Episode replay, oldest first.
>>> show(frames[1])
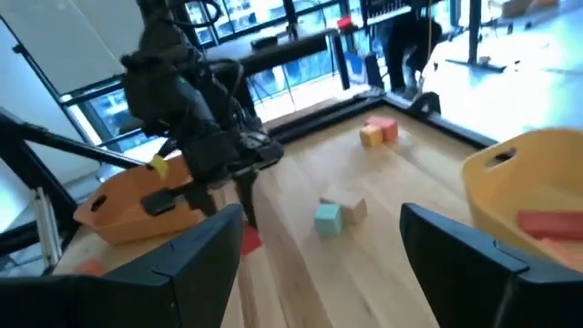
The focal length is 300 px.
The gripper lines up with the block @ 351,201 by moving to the right.
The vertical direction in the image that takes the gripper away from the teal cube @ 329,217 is up.
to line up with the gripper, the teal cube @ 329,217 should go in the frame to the left.
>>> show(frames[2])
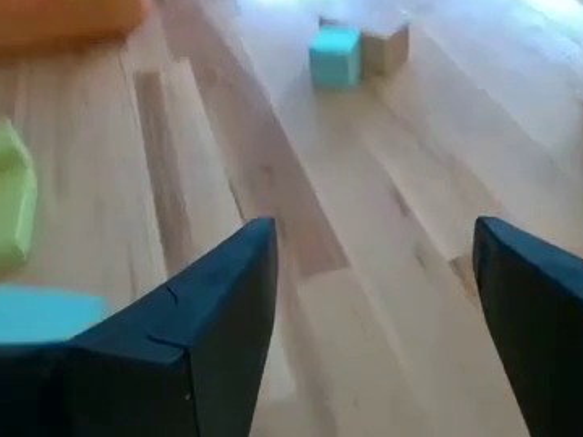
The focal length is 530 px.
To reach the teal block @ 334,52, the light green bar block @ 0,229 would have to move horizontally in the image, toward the right.
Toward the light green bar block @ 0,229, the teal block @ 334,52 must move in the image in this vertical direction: down.
